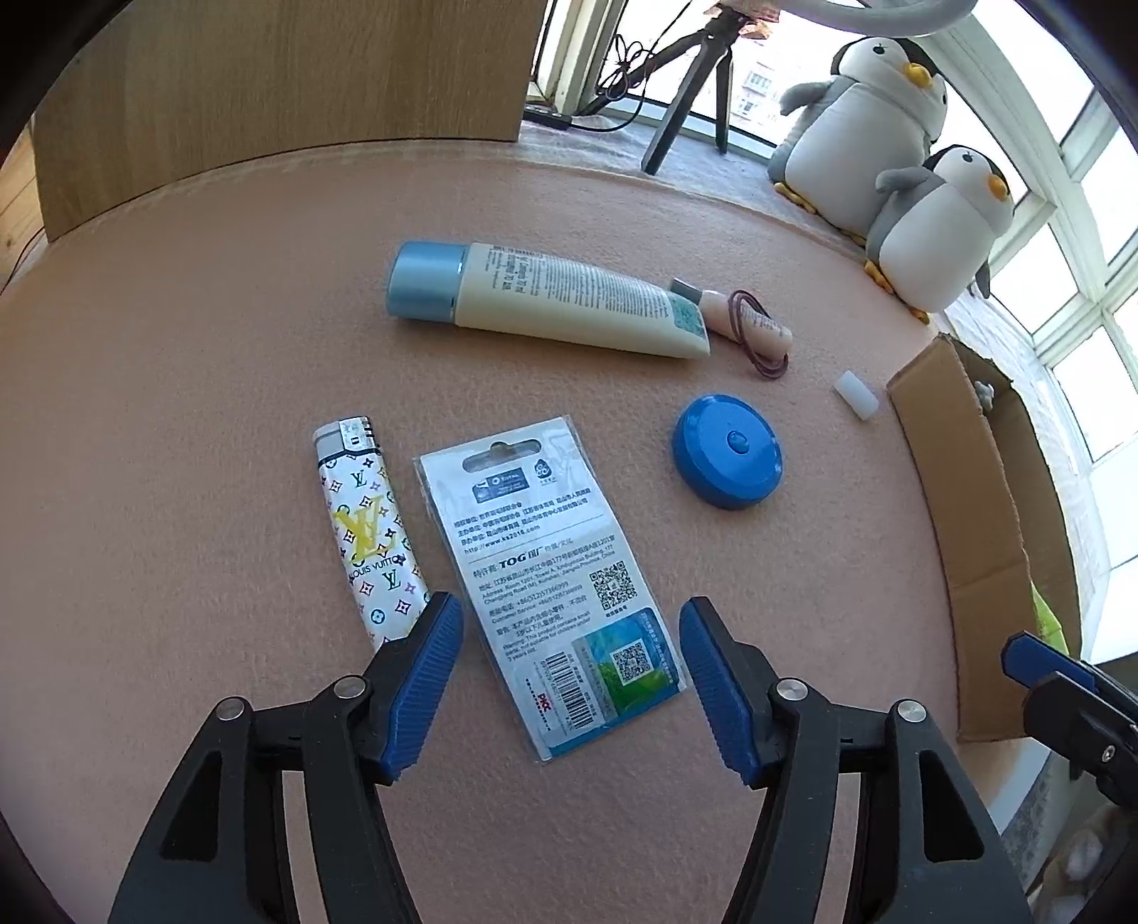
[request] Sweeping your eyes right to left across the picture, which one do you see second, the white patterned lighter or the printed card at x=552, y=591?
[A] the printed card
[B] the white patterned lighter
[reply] B
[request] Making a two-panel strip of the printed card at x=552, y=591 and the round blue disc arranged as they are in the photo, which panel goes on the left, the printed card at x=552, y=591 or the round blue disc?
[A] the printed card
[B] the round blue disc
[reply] A
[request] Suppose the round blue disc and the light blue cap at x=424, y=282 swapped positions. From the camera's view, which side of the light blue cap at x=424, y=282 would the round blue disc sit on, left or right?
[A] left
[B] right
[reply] A
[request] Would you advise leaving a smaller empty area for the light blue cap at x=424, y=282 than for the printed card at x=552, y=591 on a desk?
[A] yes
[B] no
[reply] A
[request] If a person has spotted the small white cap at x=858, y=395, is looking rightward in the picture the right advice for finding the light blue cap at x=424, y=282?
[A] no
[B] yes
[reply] A
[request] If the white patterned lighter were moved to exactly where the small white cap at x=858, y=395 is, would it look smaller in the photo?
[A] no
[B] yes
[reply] B
